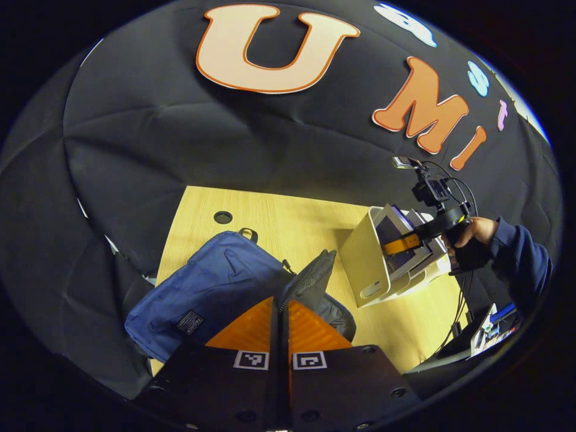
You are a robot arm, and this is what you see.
[request] I'd like the distance from the camera to the surface at (415, 147). In millimeters, please. Leave out the unit.
[reply] 512
[request] I'd like the distance from the camera to the surface at (126, 173). In millimeters, please. Leave out the unit.
[reply] 414
[request] I'd like the distance from the camera to the surface at (312, 255). In millimeters, please. Leave out the unit.
[reply] 544
